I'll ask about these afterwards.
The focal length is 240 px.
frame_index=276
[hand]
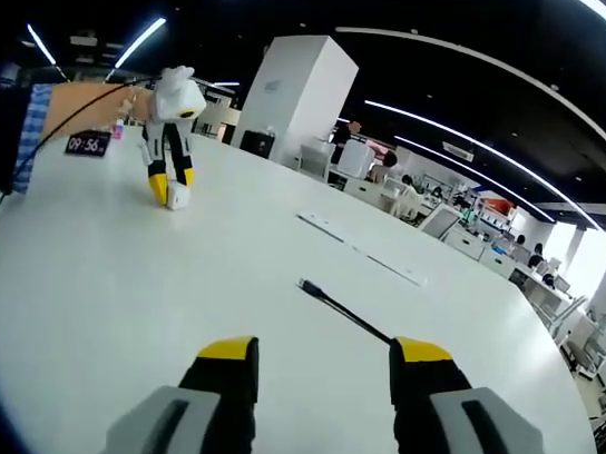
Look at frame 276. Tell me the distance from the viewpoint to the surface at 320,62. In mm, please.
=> 2643 mm
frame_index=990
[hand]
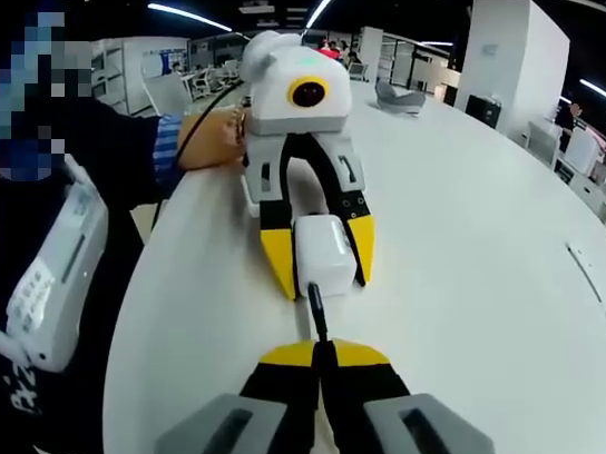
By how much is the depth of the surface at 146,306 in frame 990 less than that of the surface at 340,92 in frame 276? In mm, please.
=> 3157 mm
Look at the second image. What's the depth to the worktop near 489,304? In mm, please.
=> 146 mm
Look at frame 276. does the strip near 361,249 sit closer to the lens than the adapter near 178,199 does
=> no
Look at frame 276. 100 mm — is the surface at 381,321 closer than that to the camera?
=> no
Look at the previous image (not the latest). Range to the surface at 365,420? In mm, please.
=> 118 mm
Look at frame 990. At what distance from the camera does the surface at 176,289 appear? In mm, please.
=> 158 mm
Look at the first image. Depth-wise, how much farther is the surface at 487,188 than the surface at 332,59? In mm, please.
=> 1127 mm
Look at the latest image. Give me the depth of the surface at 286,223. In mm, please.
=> 162 mm
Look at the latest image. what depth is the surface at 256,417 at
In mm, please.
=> 51 mm
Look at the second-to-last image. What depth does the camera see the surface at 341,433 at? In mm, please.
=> 106 mm
